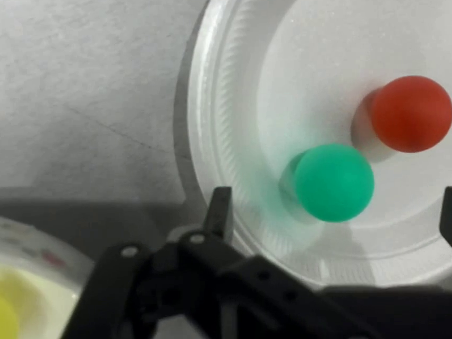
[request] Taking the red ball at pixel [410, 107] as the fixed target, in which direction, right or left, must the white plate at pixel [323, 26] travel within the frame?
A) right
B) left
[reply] A)
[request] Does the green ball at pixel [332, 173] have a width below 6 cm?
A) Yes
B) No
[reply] A)
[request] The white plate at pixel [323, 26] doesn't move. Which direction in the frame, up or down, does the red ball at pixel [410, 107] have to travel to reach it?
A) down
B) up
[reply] B)
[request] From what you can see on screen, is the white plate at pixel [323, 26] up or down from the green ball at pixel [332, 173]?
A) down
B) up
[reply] B)
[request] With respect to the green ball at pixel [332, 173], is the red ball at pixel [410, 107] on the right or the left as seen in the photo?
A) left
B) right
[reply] B)
